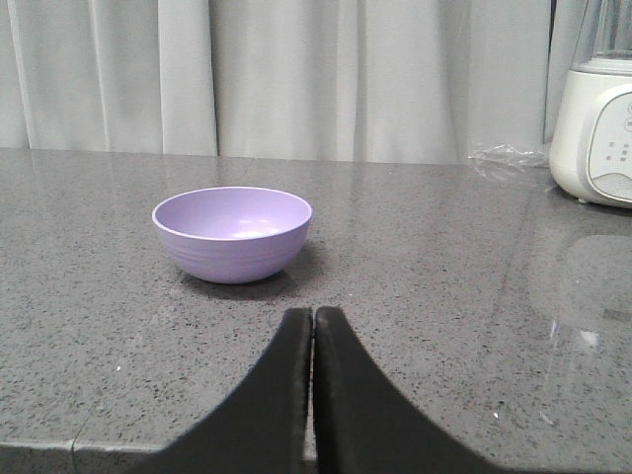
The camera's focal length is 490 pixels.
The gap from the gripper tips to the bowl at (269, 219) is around 355 mm.
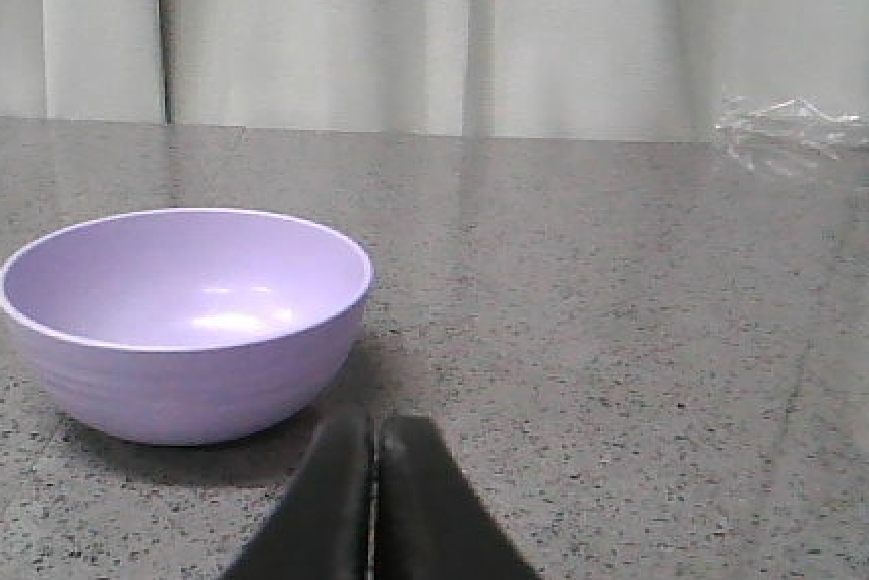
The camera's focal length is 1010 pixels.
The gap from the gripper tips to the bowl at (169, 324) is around 304 mm.
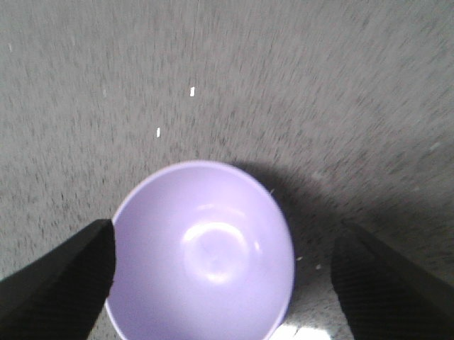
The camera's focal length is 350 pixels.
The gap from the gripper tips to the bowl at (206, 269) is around 156 mm.
